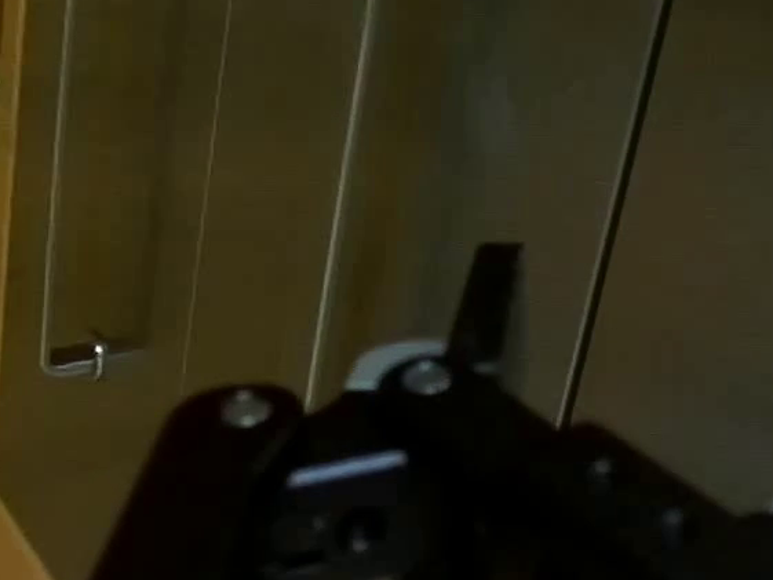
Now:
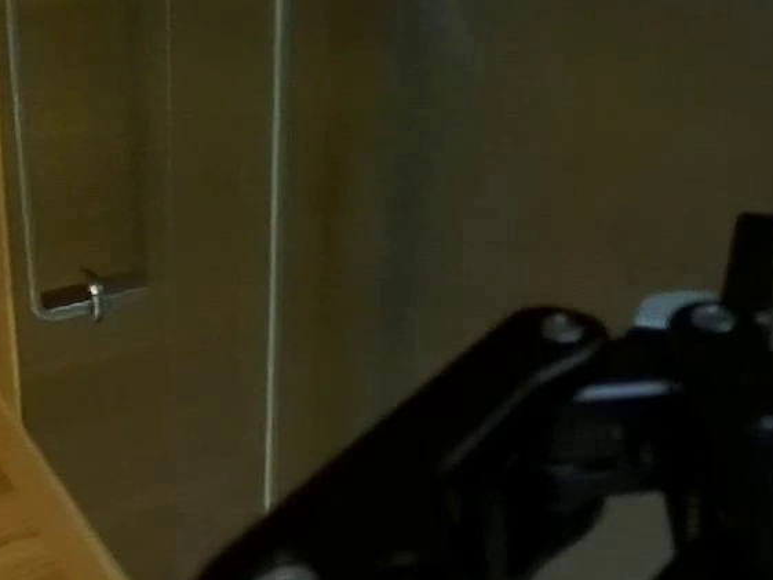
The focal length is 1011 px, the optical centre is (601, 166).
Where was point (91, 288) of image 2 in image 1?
[96, 348]
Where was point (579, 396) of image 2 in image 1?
on the gripper
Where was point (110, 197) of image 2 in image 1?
[125, 262]
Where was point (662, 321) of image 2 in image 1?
on the gripper
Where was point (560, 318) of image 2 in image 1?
on the gripper
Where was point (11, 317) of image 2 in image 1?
out of view
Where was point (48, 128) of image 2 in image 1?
[79, 194]
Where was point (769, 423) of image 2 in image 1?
on the gripper
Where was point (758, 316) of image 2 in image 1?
on the gripper
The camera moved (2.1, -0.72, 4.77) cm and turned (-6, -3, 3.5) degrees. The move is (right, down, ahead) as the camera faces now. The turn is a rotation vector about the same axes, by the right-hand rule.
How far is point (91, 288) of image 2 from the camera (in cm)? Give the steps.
Same point in image 1: (96, 348)
Lens distortion: small
With the camera's turn undone = (96, 348) rotated by (6, 3, -3.5) degrees = (176, 265)
Disparity in x = 176 - 91 = 85 px
Pixels from centre = 176 - 601 = -425 px
Depth = (focal length * move right - pixels from centre * move ahead) / disparity = (1011 * 2.1 - (-425) * 4.77) / 85 = (2123.1 - (-2027.25)) / 85 = 4150.35 / 85 = 48.8 cm
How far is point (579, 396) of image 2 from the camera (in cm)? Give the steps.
Same point in image 1: it moves with the camera, so can't triangulate
Depth: about 11.3 cm
